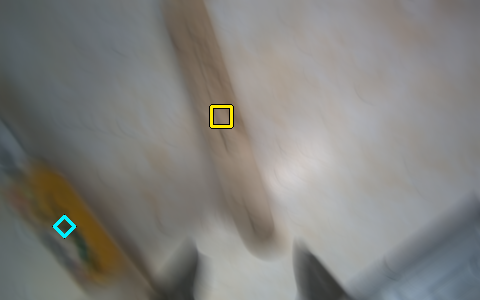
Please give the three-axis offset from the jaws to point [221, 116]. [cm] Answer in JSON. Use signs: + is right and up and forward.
{"right_cm": -1.1, "up_cm": 6.9, "forward_cm": 1.5}

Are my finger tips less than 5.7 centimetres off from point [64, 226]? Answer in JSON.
{"result": false}

